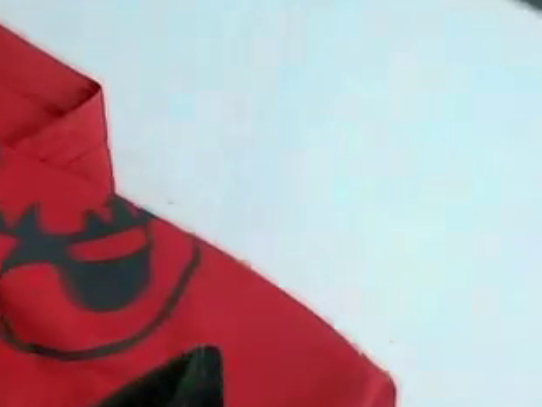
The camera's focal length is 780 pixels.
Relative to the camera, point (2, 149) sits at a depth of 12.6 inches.
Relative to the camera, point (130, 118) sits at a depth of 14.0 inches.
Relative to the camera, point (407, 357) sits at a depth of 14.7 inches.
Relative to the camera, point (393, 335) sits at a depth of 14.7 inches.
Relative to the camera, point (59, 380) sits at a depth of 12.2 inches.
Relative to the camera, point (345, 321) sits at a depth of 14.4 inches.
